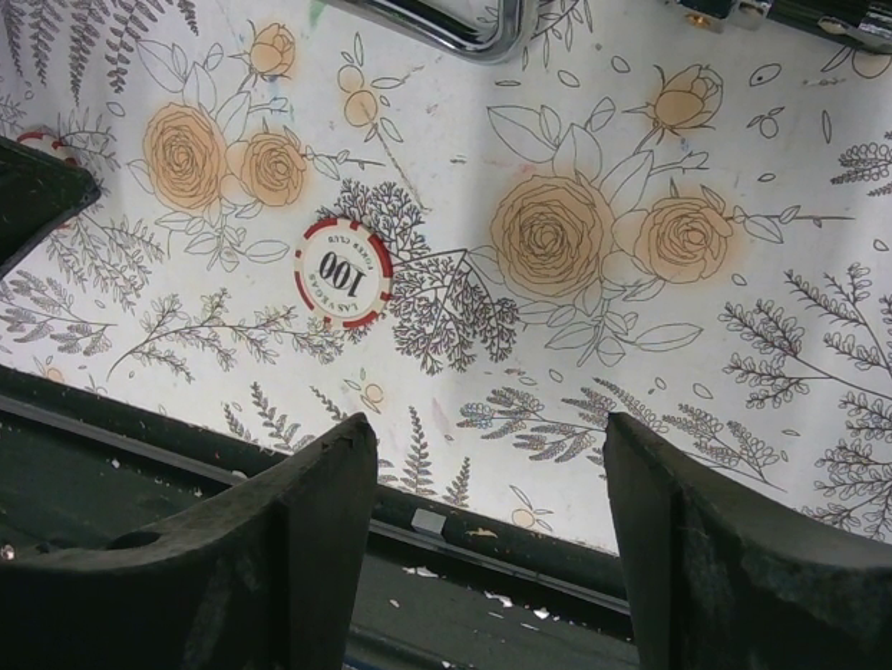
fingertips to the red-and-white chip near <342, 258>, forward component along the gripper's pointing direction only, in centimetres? ~8.8 cm
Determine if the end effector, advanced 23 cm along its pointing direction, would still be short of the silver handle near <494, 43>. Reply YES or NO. NO
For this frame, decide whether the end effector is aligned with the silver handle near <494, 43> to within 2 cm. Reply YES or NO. NO
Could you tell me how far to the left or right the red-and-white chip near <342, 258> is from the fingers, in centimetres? left: 5.4 cm
